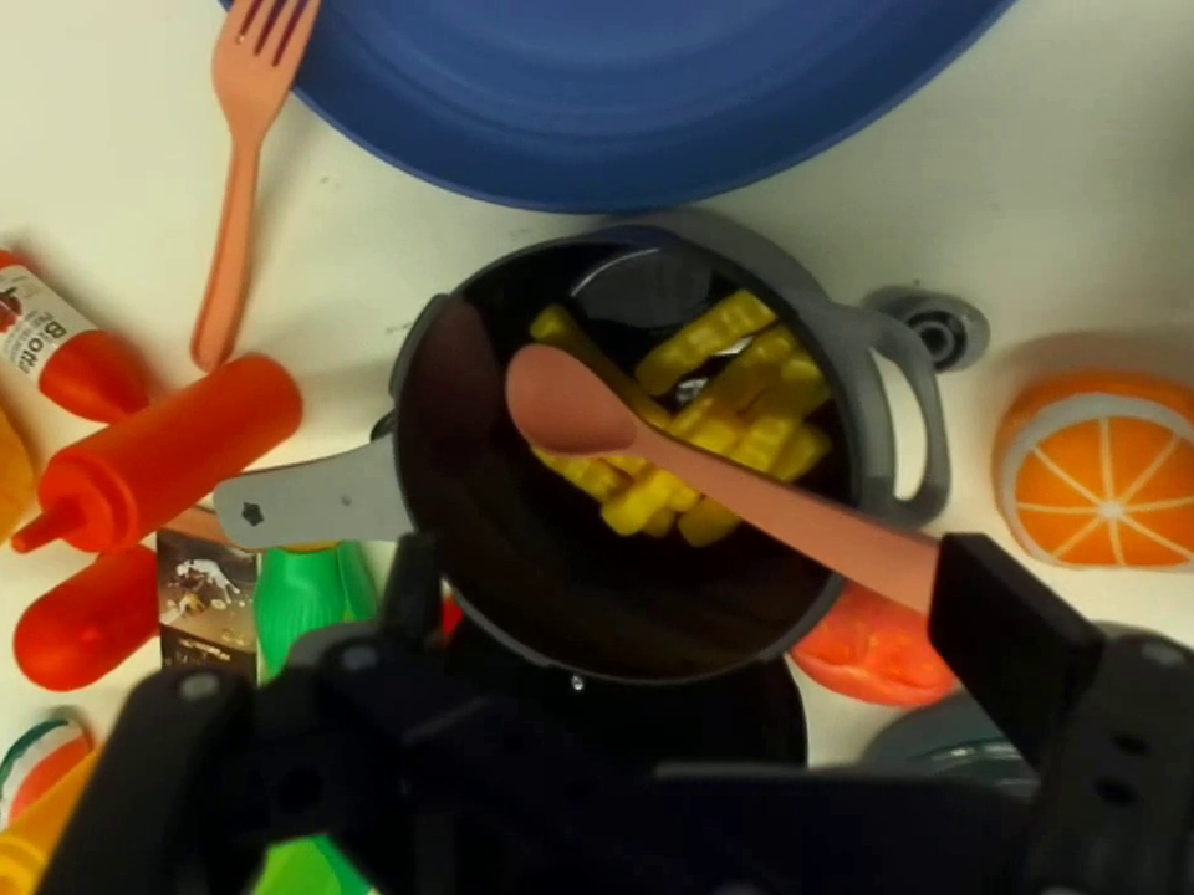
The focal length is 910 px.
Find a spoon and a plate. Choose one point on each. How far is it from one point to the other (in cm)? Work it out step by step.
Spoon: at (572, 418), depth ≈ 27.3 cm
Plate: at (588, 107), depth ≈ 25.8 cm
Offset across the image ≈ 8.7 cm
Depth offset = 27.3 − 25.8 = 1.5 cm
Straight-line distance = √(offset across the image² + depth offset²) = √(8.7² + 1.5²) = 8.8 cm
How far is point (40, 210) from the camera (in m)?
0.348
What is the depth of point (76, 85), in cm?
32.3
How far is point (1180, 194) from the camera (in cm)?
22.8
